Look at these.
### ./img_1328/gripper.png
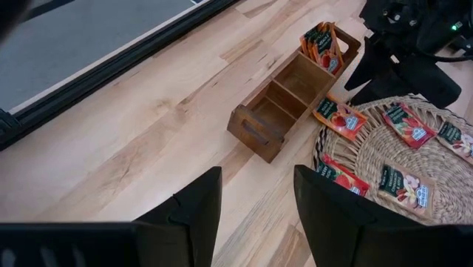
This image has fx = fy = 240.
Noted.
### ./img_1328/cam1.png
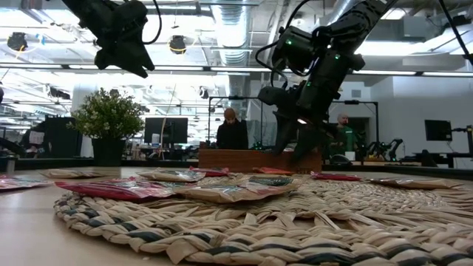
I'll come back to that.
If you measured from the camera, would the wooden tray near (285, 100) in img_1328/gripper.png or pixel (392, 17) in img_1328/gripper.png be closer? pixel (392, 17) in img_1328/gripper.png
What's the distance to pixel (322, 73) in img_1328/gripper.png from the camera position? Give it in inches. 14.5 in
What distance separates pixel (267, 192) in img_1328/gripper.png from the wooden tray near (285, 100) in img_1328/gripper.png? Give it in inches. 5.2 in
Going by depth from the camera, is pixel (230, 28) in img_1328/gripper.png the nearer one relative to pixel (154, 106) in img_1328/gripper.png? no
